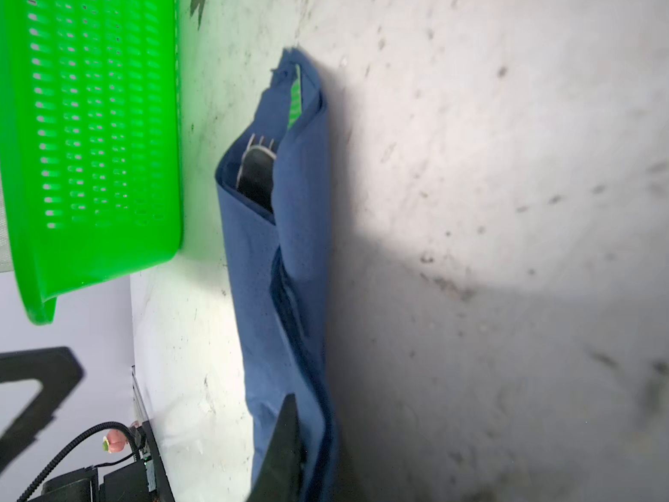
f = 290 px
Camera distance of the tabletop at pixel [521, 104]? Tell me briefly. Estimated at 5.5 centimetres.
How do the point at [26, 53] and the point at [489, 448] compare, which is closer to the camera? Answer in a sentence. Pretty sure it's the point at [489, 448].
Which one is more in the foreground, the point at [388, 46] or the point at [74, 244]? Answer in a sentence. The closer one is the point at [388, 46].
Need depth of the point at [82, 88] from the camera. Answer in a sentence. The depth is 16.1 centimetres.
Give me the range from the camera to the point at [296, 442]. Answer in a sentence. It's roughly 7.4 centimetres from the lens.
